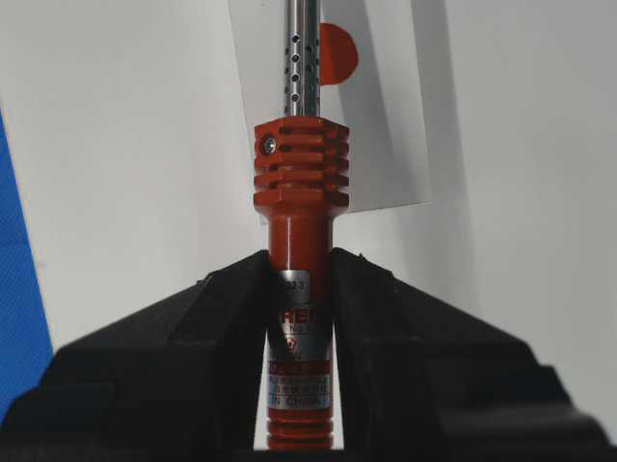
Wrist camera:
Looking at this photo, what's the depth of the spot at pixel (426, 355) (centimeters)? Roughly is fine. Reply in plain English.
Looks like 8 cm.
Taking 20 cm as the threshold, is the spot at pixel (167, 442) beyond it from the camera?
No
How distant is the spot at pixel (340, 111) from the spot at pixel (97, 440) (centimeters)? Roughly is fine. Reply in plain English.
approx 14 cm
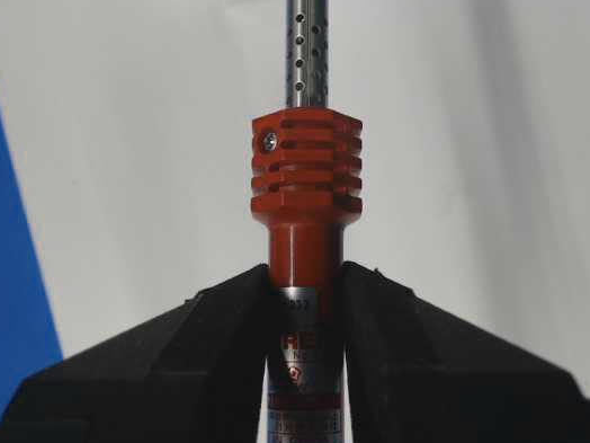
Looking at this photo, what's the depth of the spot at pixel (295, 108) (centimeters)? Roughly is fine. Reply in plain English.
Looks like 15 cm.
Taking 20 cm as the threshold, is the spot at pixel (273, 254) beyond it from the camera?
No
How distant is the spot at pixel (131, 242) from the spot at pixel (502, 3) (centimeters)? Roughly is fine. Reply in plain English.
approx 15 cm
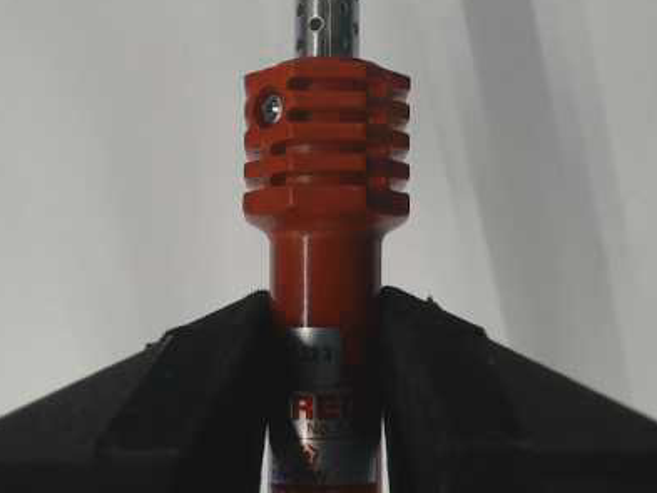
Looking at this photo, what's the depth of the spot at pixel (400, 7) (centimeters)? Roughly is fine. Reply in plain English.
Looks like 21 cm.
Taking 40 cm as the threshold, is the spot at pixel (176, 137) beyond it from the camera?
No
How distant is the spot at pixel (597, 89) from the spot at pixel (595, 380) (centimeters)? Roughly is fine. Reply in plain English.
approx 6 cm
